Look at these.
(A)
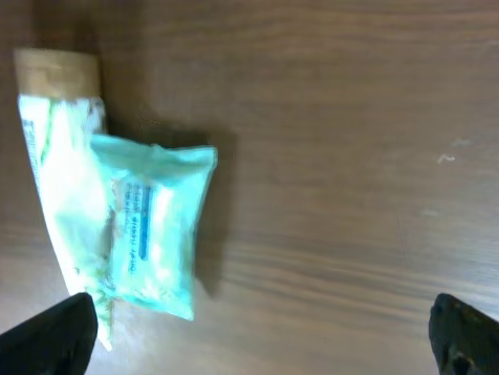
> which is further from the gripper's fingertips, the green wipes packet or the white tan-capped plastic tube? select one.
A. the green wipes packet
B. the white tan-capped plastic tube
B. the white tan-capped plastic tube
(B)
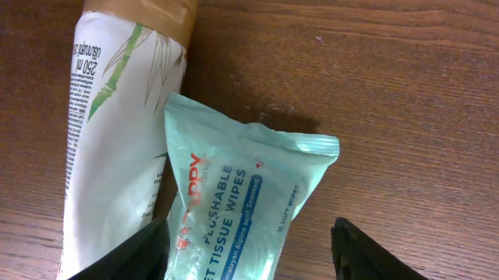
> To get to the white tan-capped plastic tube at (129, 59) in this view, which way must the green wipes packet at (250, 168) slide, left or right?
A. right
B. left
B. left
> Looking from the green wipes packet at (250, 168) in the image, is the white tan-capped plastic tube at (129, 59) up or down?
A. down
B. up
B. up
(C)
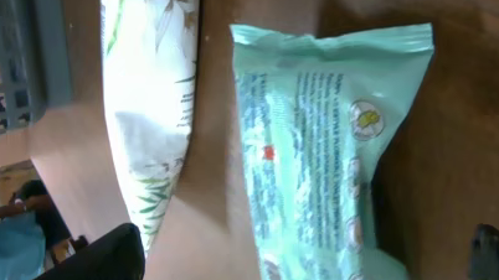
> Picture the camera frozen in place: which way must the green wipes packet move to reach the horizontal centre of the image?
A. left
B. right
A. left
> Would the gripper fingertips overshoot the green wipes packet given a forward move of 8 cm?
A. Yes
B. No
A. Yes
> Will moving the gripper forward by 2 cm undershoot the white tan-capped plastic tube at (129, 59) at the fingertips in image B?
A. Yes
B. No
A. Yes
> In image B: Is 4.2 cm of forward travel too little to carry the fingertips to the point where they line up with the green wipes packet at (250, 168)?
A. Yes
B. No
B. No
